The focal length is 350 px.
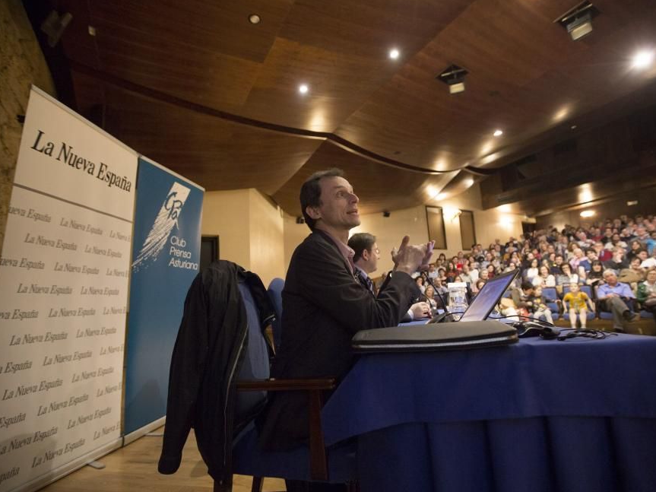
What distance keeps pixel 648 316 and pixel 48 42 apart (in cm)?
725

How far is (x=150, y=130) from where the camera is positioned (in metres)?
4.62

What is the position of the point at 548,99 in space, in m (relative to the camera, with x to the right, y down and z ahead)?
(3.70, -2.46, 5.68)

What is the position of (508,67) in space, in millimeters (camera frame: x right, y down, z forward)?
(2485, -2461, 4693)

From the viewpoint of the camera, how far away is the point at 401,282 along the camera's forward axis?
1.04 metres

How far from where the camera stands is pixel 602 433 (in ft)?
1.99

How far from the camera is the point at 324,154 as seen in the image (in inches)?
254

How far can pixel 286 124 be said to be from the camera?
5.13 m

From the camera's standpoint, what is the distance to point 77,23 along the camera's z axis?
305cm

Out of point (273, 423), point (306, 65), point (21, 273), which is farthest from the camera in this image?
point (306, 65)

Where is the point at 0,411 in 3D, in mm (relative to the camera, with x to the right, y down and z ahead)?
(-1464, 738, 1604)

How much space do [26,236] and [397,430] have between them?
1.98 m

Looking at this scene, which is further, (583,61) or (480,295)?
(583,61)

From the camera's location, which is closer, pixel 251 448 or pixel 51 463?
pixel 251 448

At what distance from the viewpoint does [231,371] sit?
0.93m

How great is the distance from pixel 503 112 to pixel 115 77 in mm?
5738

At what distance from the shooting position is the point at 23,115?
2.57 m

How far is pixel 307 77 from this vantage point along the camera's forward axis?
13.8ft

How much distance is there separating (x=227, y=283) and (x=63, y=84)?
384 cm

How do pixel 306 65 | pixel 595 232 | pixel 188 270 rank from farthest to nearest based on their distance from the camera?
pixel 595 232 → pixel 306 65 → pixel 188 270

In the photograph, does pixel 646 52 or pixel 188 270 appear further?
pixel 646 52

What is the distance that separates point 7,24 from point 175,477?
313 centimetres

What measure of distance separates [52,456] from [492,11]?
5.20 m
